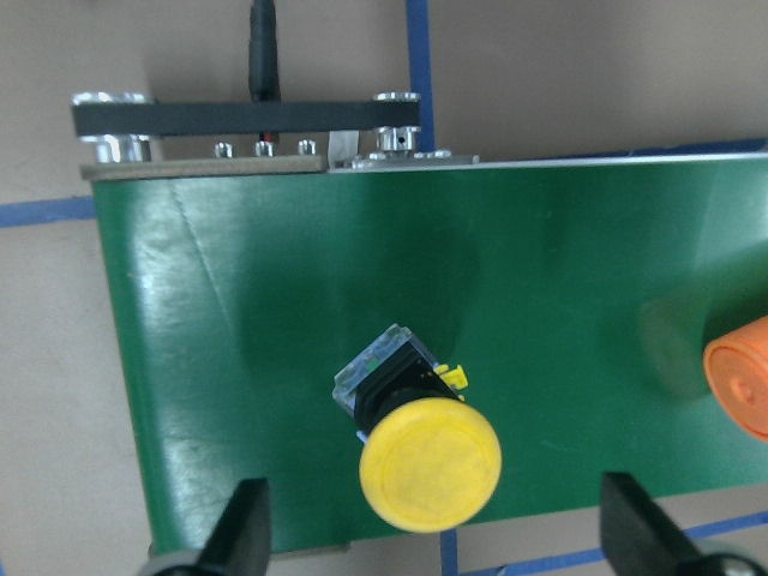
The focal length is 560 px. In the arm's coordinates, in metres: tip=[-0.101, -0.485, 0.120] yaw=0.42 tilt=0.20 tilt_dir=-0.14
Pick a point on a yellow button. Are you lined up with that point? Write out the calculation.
Yellow button: at (430, 462)
Spot straight below the gripper: (429, 488)
Error right in the image ≈ 0.000 m
Error up in the image ≈ 0.008 m
Image right, in the arm's axes = (cos(yaw), sin(yaw)) = (cos(0.42), sin(0.42)) = (0.913, 0.408)
Image up, in the arm's axes = (-sin(yaw), cos(yaw)) = (-0.408, 0.913)
Move = error right × image right + error up × image up = 0.000 × (0.913, 0.408) + 0.008 × (-0.408, 0.913) = (-0.003, 0.007) m
New position = tip + move = (-0.101, -0.485) + (-0.003, 0.007) = (-0.104, -0.478) m
Length of the move = √((-0.003)² + 0.007²) = 0.008 m
Lined up (within 0.02 m)? 0.008 < 0.02, so yes
